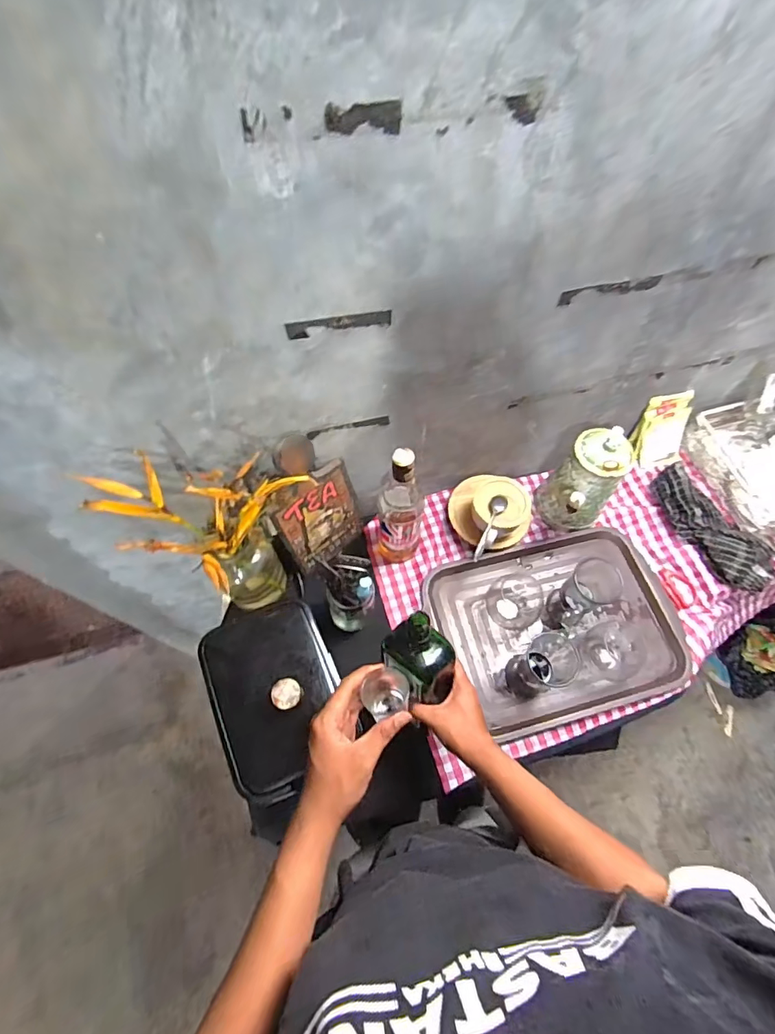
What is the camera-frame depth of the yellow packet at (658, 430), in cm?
91.0
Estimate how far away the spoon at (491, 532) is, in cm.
78.8
